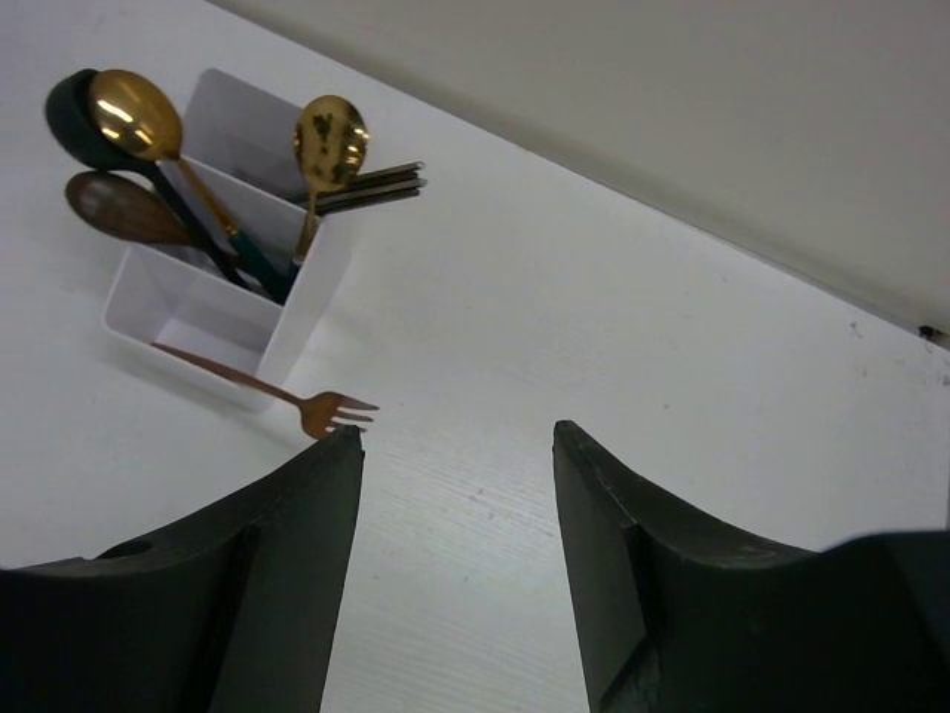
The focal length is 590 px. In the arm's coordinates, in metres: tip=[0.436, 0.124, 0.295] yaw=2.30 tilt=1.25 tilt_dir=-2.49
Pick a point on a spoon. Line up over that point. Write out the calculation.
Spoon: at (137, 118)
Going straight down, the gripper lands at: (387, 532)
Offset right in the image: about -0.145 m
Offset up in the image: about 0.189 m
Image right, in the arm's axes = (cos(yaw), sin(yaw)) = (cos(2.30), sin(2.30)) = (-0.666, 0.746)
Image up, in the arm's axes = (-sin(yaw), cos(yaw)) = (-0.746, -0.666)
Move = offset right * image right + offset up * image up = -0.145 * (-0.666, 0.746) + 0.189 * (-0.746, -0.666) = (-0.044, -0.234) m
New position = tip + move = (0.436, 0.124) + (-0.044, -0.234) = (0.392, -0.110) m
Distance to move = sqrt((-0.044)^2 + (-0.234)^2) = 0.238 m
Lined up before the move (within 0.02 m)? 0.238 >= 0.02, so no
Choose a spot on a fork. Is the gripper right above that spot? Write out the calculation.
Fork: at (321, 409)
Going straight down, the gripper lands at: (387, 532)
Offset right in the image: about -0.043 m
Offset up in the image: about 0.051 m
Image right, in the arm's axes = (cos(yaw), sin(yaw)) = (cos(2.30), sin(2.30)) = (-0.666, 0.746)
Image up, in the arm's axes = (-sin(yaw), cos(yaw)) = (-0.746, -0.666)
Move = offset right * image right + offset up * image up = -0.043 * (-0.666, 0.746) + 0.051 * (-0.746, -0.666) = (-0.009, -0.066) m
New position = tip + move = (0.436, 0.124) + (-0.009, -0.066) = (0.427, 0.058) m
Distance to move = sqrt((-0.009)^2 + (-0.066)^2) = 0.067 m
Lined up (within 0.02 m)? 0.067 >= 0.02, so no
